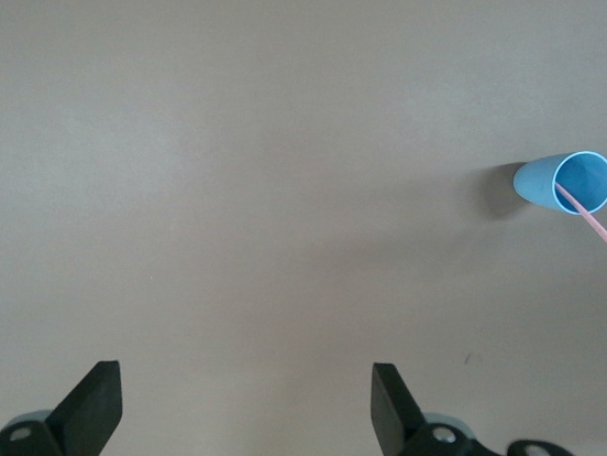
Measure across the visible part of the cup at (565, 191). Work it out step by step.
Real size ≈ 7.5 cm
Edge pixels: (560, 154), (568, 213)
Size in pixels = sqrt((568 - 560)^2 + (213 - 154)^2) = 60 px
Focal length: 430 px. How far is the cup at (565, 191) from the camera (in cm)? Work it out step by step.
Depth = focal length * real size / size in pixels = 430 * 7.5 / 60 = 53.8 cm
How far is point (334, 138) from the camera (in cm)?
60.1
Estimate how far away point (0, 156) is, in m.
0.590
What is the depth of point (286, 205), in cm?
61.3
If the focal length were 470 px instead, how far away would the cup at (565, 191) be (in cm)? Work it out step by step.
Depth = focal length * real size / size in pixels = 470 * 7.5 / 60 = 58.8 cm
